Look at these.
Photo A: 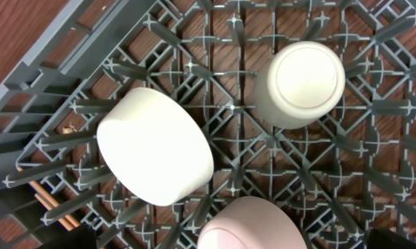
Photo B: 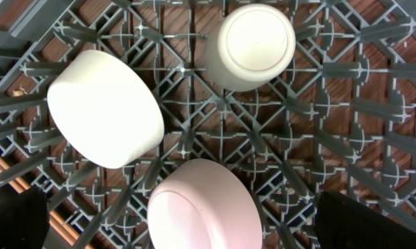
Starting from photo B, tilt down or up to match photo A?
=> Up
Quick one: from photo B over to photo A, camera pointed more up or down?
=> Up
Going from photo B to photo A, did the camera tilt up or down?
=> Up
